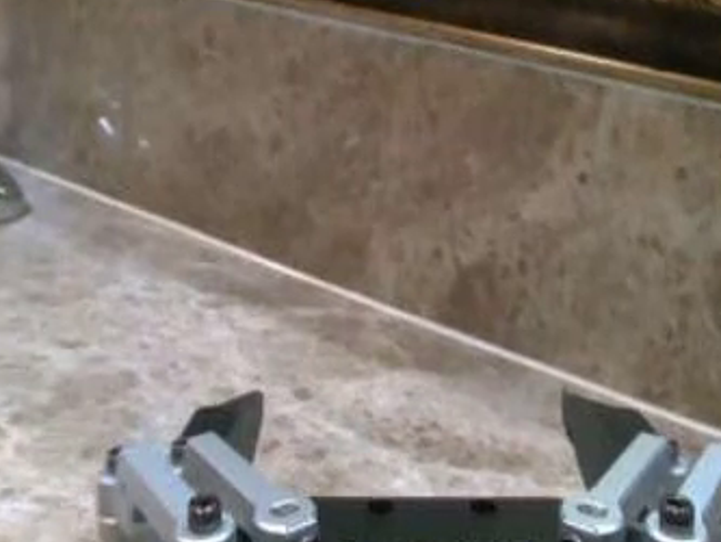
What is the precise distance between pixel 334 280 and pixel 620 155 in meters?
0.183

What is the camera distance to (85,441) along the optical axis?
31.6 centimetres

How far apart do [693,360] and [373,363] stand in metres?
0.165

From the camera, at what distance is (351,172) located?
0.422 m

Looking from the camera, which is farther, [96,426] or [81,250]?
[81,250]

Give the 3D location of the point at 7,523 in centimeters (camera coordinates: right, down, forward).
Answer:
(-13.4, 7.1, 27.6)

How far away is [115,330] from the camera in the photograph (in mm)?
389

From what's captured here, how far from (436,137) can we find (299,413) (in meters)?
0.136

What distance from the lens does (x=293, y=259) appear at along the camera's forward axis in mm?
457

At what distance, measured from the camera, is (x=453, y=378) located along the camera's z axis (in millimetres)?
378

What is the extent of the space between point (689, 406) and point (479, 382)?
10.7 cm

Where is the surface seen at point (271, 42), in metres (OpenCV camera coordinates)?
(-0.055, -0.106, 0.427)

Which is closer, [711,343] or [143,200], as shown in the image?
[711,343]

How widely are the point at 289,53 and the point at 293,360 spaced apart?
0.463ft

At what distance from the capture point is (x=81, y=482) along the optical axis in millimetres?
297

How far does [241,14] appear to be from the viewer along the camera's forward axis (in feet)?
1.421

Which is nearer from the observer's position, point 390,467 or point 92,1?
point 390,467

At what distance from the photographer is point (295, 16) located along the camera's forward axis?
1.360 ft

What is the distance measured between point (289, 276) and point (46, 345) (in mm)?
147

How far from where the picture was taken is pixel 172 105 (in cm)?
47.4

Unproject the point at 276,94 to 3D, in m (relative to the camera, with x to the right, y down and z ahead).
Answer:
(-0.053, -0.083, 0.434)
